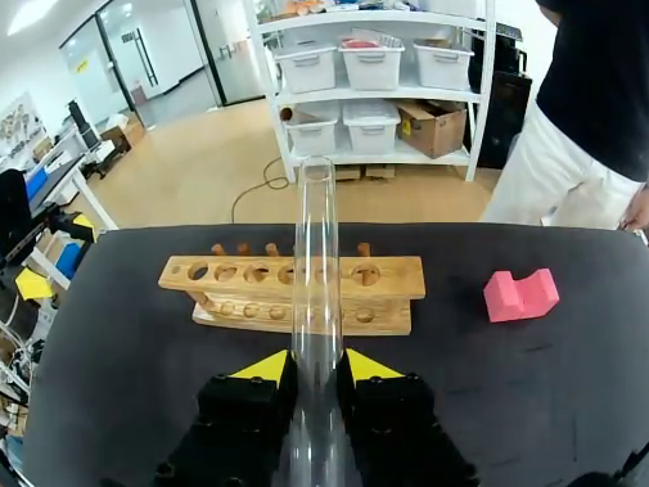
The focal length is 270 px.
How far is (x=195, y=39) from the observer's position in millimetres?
2283

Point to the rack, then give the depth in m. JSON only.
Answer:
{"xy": [381, 276], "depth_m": 0.203}

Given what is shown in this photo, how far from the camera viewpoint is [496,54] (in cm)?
109.1

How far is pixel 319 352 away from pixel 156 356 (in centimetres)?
27.2

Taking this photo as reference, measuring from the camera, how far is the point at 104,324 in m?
0.294

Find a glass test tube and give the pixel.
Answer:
(316, 315)

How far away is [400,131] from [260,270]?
1.568 meters

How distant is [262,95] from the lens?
3030 mm

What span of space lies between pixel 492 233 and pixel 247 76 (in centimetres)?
349.9

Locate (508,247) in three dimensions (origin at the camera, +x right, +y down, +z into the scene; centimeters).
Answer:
(24.5, 0.3, 30.3)

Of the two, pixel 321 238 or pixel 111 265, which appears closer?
pixel 321 238

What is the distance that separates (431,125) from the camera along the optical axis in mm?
1279

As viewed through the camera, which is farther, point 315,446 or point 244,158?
point 244,158

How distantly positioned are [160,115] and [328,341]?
15.549 ft

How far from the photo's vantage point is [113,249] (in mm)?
395

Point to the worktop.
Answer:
[549,379]

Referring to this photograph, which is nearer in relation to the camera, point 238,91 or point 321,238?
point 321,238

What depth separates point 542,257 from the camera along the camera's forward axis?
283mm

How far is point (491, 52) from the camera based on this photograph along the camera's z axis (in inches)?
34.68

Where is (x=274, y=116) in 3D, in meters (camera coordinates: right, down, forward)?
(-0.272, -0.697, 1.354)
